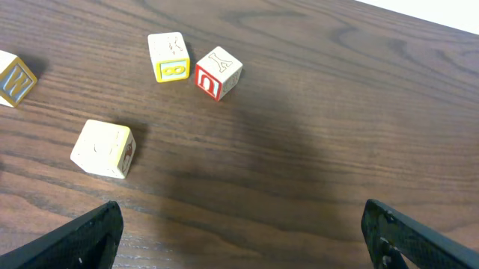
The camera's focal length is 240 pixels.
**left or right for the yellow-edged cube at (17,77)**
left

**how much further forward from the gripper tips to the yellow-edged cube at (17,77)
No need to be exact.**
11 cm

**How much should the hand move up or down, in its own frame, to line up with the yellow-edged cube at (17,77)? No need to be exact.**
3 cm up

